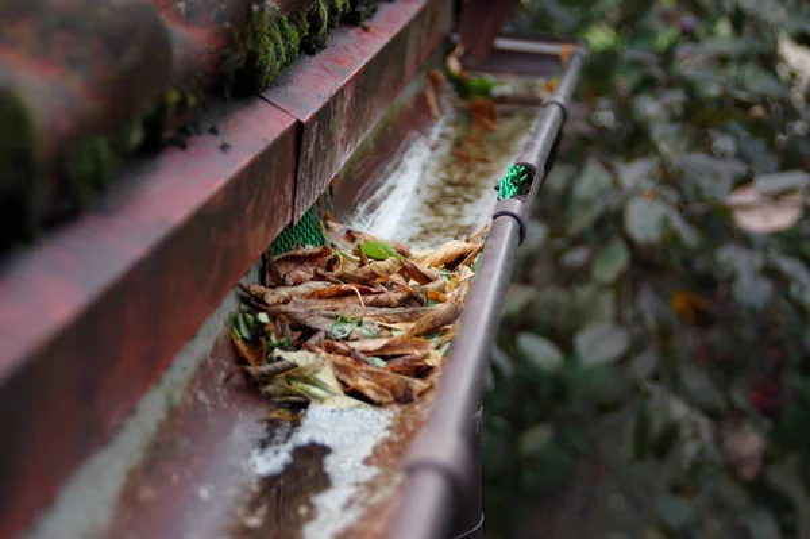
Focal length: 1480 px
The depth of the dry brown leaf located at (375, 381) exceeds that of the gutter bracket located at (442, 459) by 6.3 inches.
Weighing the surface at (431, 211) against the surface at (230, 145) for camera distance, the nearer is the surface at (230, 145).
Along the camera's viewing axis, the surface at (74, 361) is 21.4 inches out.
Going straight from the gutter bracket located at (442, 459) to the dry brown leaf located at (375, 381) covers 6.5 inches.
